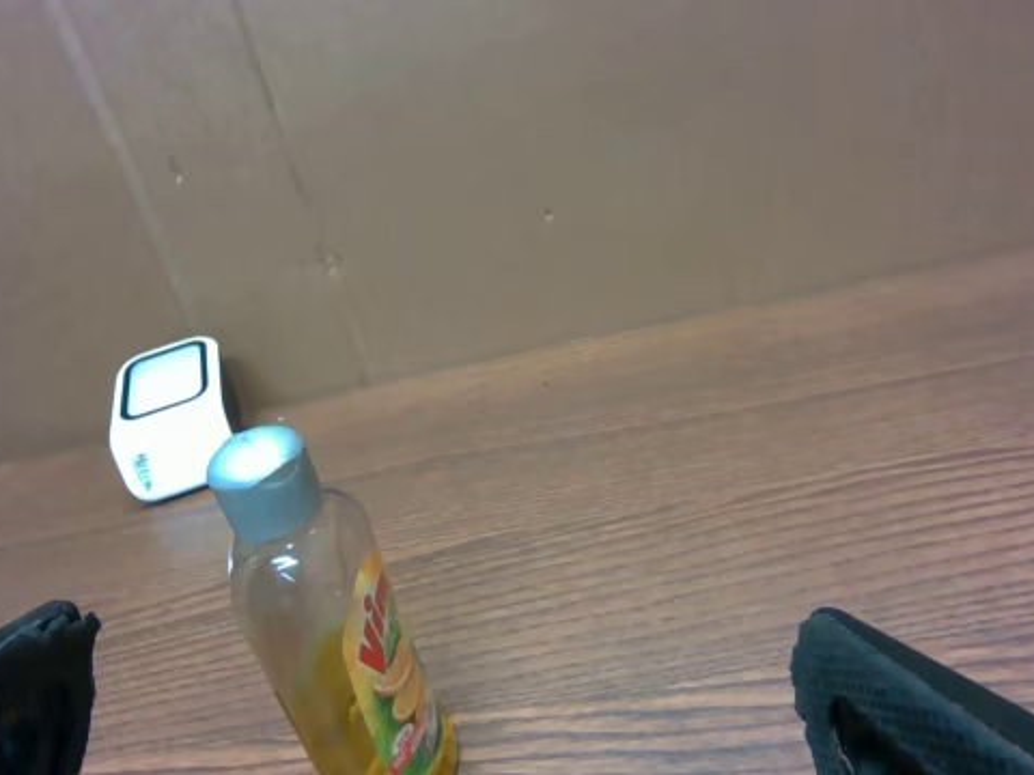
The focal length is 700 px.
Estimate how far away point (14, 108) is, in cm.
56.9
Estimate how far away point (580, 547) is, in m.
0.38
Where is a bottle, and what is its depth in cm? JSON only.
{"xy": [317, 612], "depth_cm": 22.0}
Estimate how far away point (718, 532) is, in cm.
36.4
